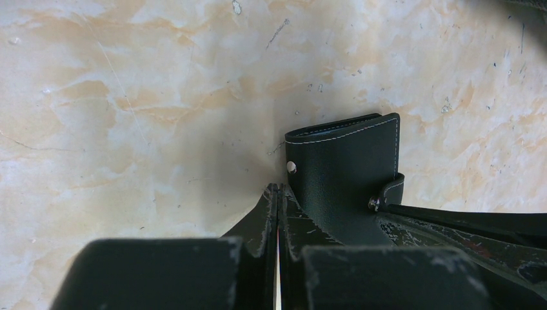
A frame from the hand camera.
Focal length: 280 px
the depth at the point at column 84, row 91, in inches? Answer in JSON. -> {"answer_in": 4.1}
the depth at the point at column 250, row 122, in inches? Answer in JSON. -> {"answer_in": 5.4}
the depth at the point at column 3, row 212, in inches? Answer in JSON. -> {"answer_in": 4.0}
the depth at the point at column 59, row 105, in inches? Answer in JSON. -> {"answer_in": 4.0}
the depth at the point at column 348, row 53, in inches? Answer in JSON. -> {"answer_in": 6.0}
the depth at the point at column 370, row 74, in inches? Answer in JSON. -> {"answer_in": 6.5}
